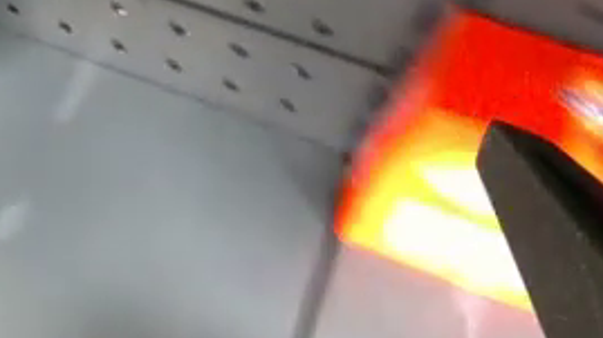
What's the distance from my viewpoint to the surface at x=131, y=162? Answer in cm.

30.0

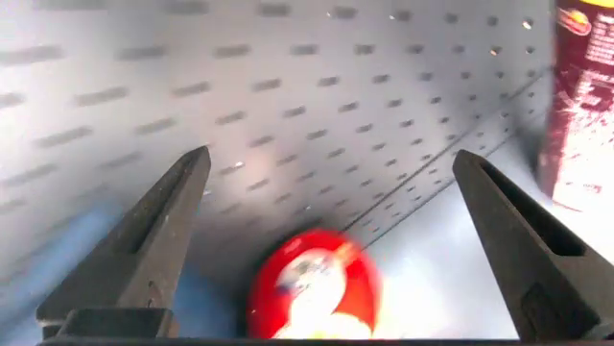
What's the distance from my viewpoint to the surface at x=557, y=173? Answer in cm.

23.0

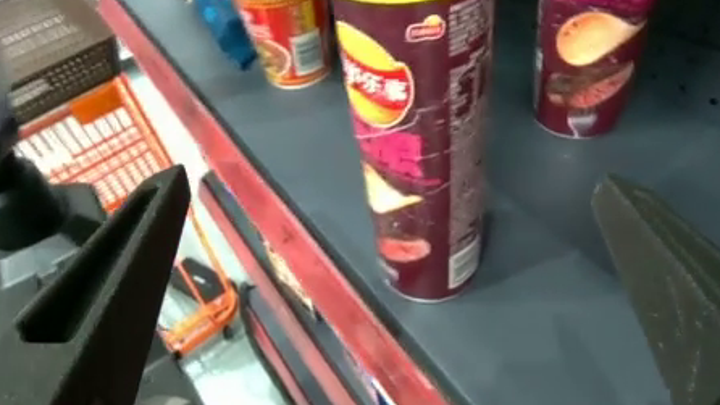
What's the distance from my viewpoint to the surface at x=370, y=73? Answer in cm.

21.7

